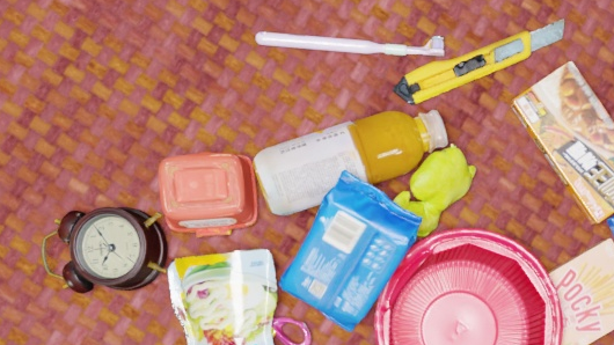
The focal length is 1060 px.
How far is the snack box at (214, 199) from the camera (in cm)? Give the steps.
Edge pixels: (159, 194), (257, 194)
Real size ≈ 9.5 cm
Apparent size = 257 − 159 = 98 px
Distance = focal length × real size / apparent size = 1060 × 9.5 / 98 = 102.8 cm
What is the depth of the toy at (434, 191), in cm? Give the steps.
Edge pixels: (475, 168), (417, 234)
Real size ≈ 8.8 cm
Apparent size = √((475 − 417)² + (234 − 168)²) = 88 px
Distance = focal length × real size / apparent size = 1060 × 8.8 / 88 = 106.0 cm
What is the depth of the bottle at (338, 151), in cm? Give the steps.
Edge pixels: (259, 188), (444, 125)
Real size ≈ 19.2 cm
Apparent size = √((444 − 259)² + (188 − 125)²) = 195 px
Distance = focal length × real size / apparent size = 1060 × 19.2 / 195 = 104.4 cm
